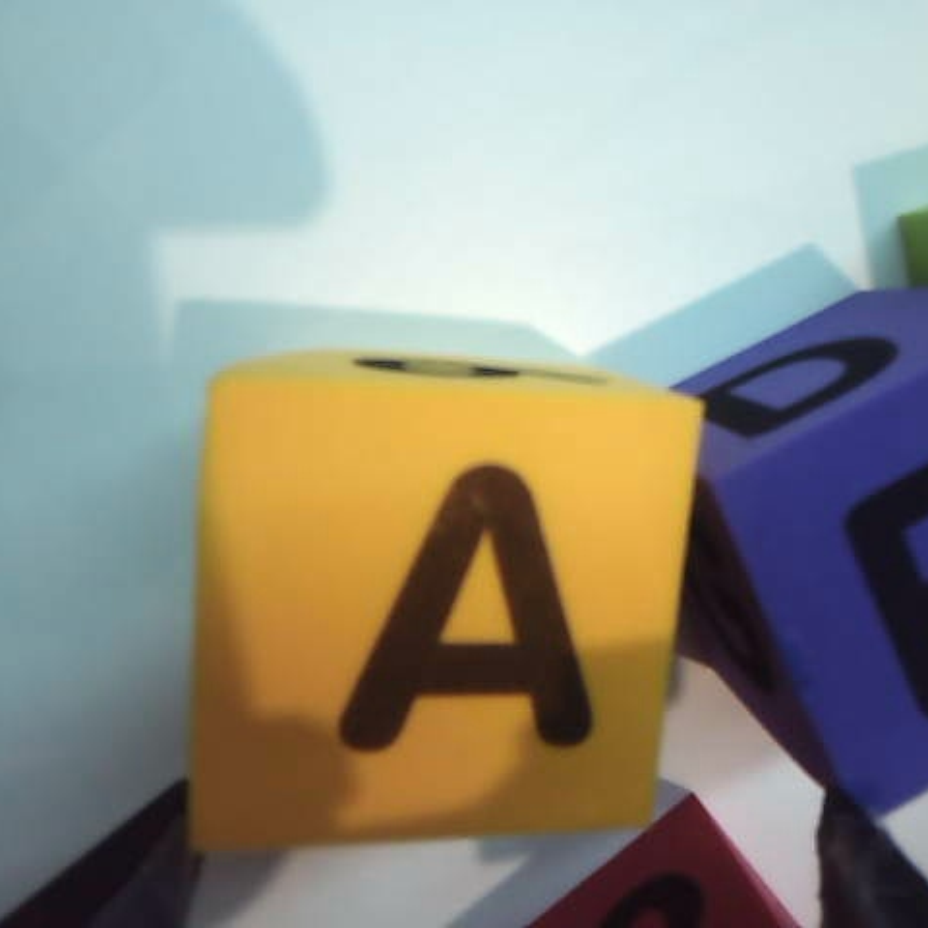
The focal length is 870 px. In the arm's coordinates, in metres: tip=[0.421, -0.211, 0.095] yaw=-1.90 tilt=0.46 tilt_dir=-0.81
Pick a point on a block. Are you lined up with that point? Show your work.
Block: pixel (443, 609)
Where the gripper would land: (504, 809)
Gap right in the picture ≈ -0.007 m
Gap up in the picture ≈ 0.023 m
Picture right, in the arm's axes = (cos(yaw), sin(yaw)) = (cos(-1.90), sin(-1.90)) = (-0.323, -0.946)
Picture up, in the arm's axes = (-sin(yaw), cos(yaw)) = (0.946, -0.323)
Move = gap right · picture right + gap up · picture up = -0.007 · (-0.323, -0.946) + 0.023 · (0.946, -0.323) = (0.024, -0.001) m
Goal = tip + move = (0.421, -0.211) + (0.024, -0.001) = (0.445, -0.212) m
Length of the move = √(0.024² + (-0.001)²) = 0.024 m
Lined up (within 0.02 m)? 0.024 ≥ 0.02, so no
